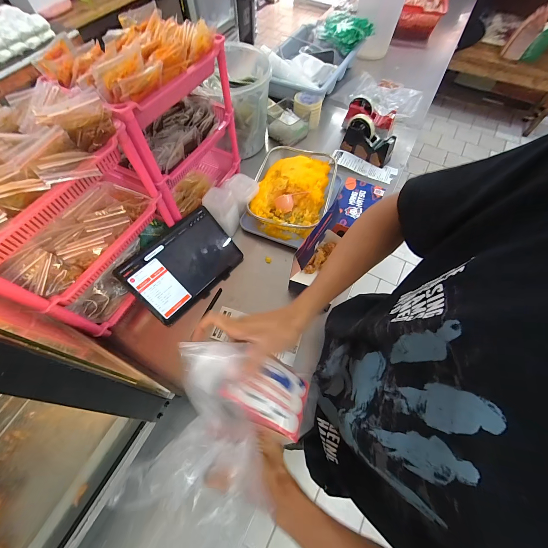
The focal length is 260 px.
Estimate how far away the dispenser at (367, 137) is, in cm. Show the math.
Edges: (346, 128), (392, 151)
Actual size ~ 16.8 cm
Apparent size = sqrt((392 - 346)**2 + (151 - 128)**2) = 51 px
Depth = focal length * actual size / apparent size = 260 * 16.8 / 51 = 85.6 cm
